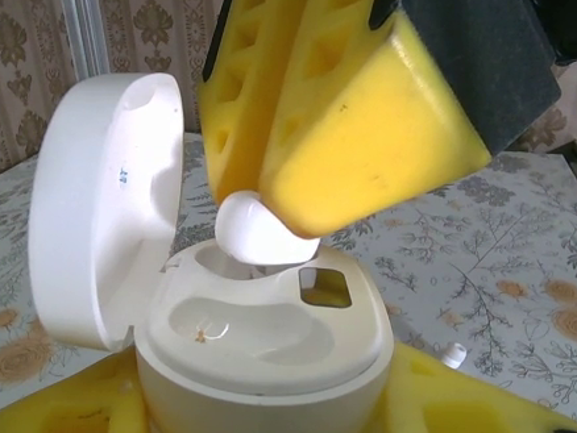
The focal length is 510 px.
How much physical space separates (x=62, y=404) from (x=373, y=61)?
0.067 meters

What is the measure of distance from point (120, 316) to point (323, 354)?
34 mm

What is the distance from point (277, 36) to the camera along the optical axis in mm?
107

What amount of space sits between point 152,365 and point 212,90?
0.068 m

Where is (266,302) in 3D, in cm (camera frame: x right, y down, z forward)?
(-0.4, 1.3, 8.1)

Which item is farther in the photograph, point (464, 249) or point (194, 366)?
point (464, 249)

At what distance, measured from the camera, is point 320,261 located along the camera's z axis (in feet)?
0.319

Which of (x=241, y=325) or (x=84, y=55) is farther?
(x=84, y=55)

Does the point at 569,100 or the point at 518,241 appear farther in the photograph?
the point at 569,100

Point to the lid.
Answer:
(103, 208)

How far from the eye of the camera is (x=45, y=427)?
0.064 m

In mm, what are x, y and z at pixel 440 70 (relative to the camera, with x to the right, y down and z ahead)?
(25, -24, 85)

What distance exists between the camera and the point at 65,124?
0.198 feet

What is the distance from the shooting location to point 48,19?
73.5cm

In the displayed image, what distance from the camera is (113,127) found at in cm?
6.2

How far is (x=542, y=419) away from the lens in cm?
6.7

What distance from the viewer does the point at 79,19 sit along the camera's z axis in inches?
30.48

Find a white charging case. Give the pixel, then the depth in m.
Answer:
[268, 378], 0.064 m

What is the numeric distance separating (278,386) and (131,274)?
0.042m
